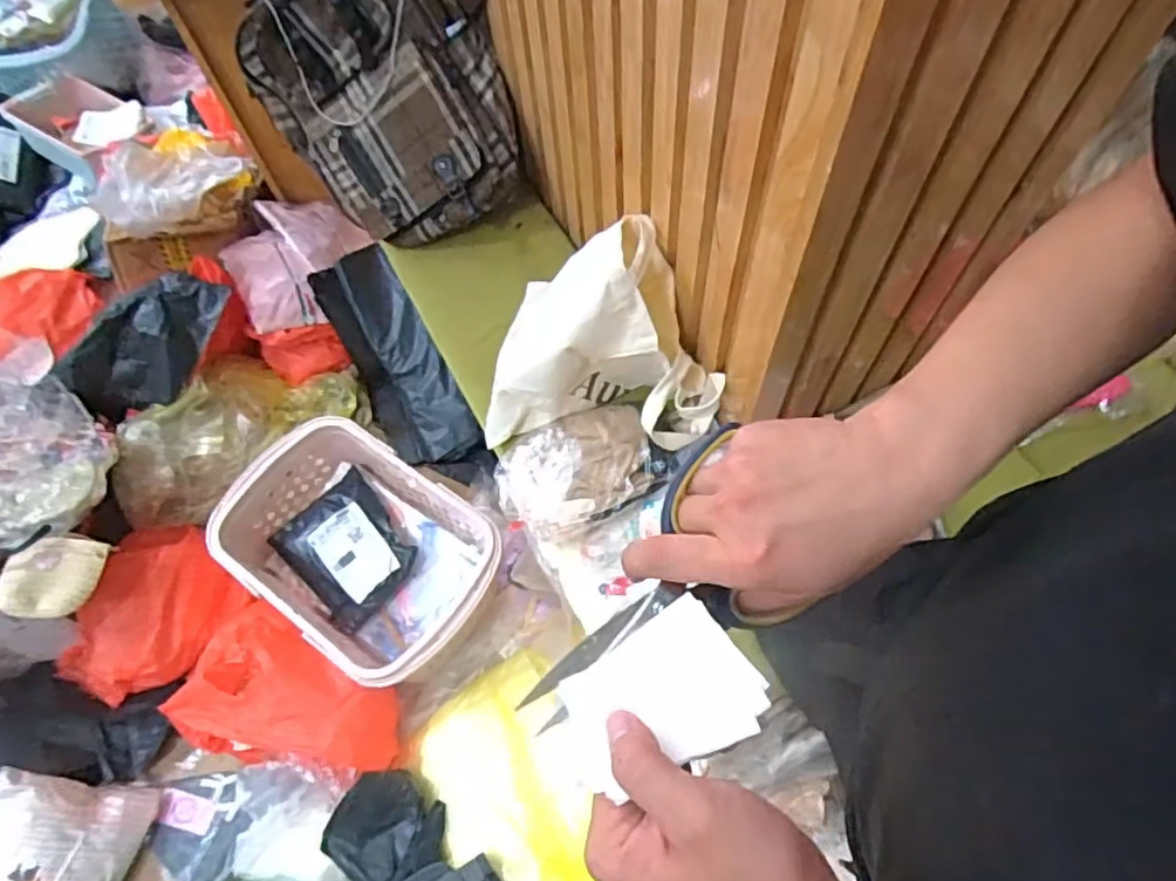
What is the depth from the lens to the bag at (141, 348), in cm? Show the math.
Edge pixels: (215, 283), (93, 416)
True size across the view ≈ 32.3 cm
Size in the image = √((215 - 93)² + (416 - 283)²) = 180 px
Focal length ≈ 700 px
Distance = focal length · true size / size in the image = 700 · 32.3 / 180 = 125.6 cm
